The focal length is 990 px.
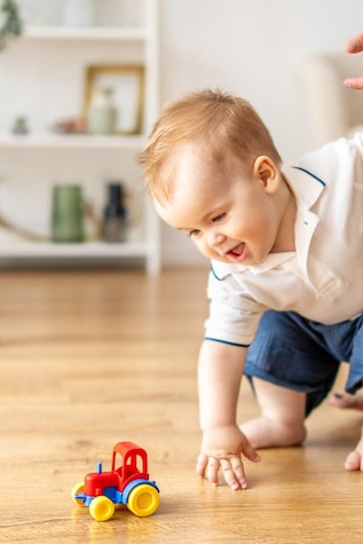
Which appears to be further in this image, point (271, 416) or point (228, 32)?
point (228, 32)

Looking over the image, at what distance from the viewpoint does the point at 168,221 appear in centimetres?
105

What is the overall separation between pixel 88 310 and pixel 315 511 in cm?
145

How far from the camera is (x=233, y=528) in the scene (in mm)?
940

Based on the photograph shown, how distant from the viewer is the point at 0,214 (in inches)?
136

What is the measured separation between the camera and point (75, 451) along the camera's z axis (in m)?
1.21

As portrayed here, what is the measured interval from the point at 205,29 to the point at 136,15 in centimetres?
25

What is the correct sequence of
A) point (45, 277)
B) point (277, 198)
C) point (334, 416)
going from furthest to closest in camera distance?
point (45, 277) → point (334, 416) → point (277, 198)

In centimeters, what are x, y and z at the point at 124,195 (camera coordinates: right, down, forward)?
(-19, -26, 336)

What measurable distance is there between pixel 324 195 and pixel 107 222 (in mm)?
2249

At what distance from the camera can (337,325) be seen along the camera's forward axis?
1228mm

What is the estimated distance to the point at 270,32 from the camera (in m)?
3.55

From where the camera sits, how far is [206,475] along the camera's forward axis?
110cm

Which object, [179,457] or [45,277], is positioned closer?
[179,457]

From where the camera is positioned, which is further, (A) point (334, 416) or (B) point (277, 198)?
(A) point (334, 416)

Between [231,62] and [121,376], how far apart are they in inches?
83.8

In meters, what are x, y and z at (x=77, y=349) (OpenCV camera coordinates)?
(-0.20, 0.15, 1.89)

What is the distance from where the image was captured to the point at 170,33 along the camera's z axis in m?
3.52

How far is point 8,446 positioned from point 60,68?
2.42 m

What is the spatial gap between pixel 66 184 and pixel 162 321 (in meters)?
1.19

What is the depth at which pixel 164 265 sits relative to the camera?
3.52 m

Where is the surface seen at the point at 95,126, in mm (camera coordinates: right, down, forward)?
(-286, -485, 3300)

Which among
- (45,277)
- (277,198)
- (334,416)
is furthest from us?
(45,277)
